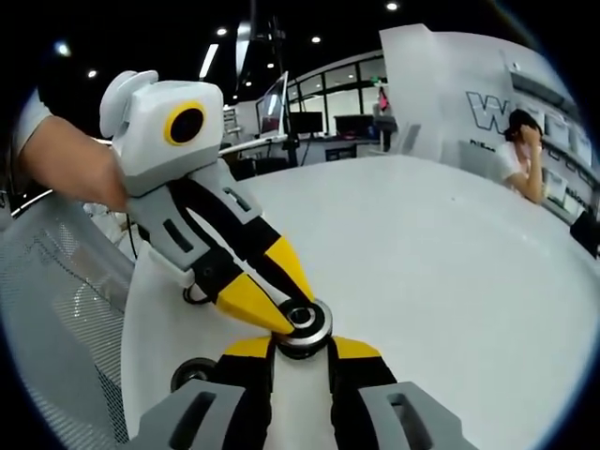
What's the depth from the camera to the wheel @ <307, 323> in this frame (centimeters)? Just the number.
11.7
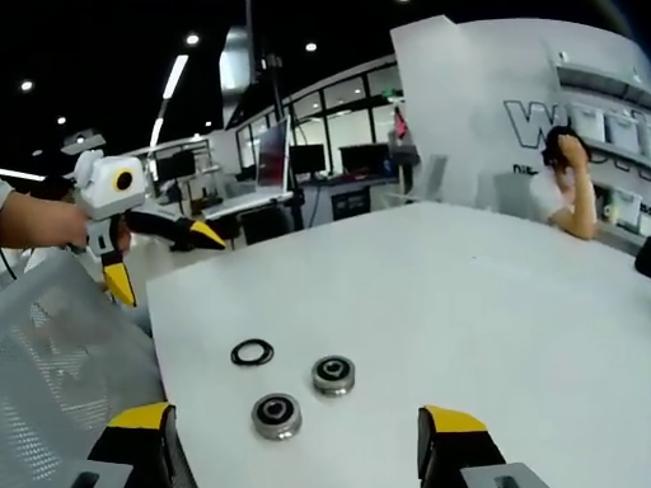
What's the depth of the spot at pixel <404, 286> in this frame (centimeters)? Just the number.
42.5
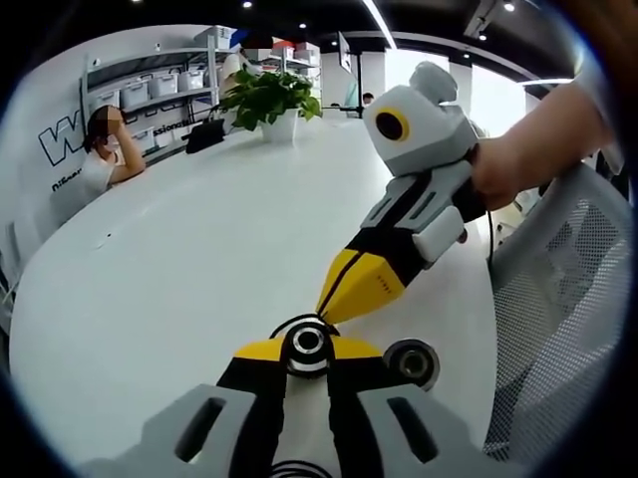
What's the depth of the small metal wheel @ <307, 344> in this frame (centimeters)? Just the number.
12.5
